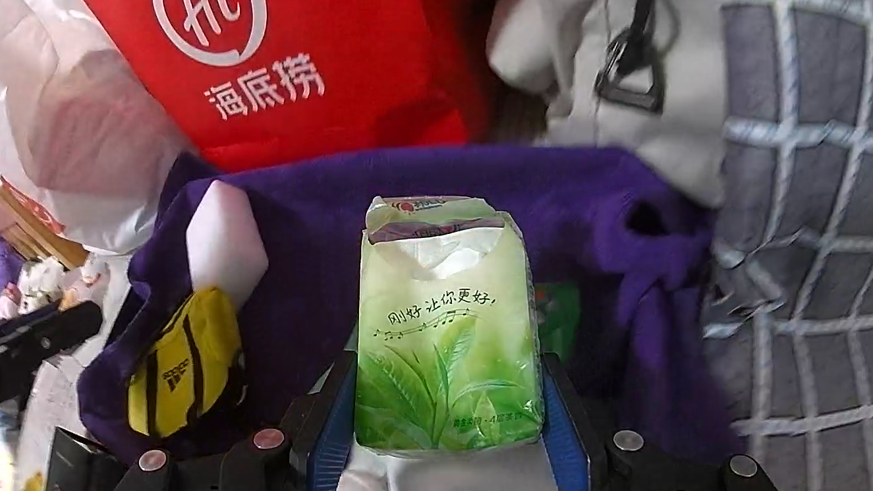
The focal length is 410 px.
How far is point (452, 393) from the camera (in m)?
0.101
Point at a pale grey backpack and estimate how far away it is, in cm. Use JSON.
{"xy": [611, 8], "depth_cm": 14.4}
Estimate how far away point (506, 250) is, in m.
0.117
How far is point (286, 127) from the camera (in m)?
0.233
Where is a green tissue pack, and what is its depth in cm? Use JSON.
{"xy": [447, 337], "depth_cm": 10.8}
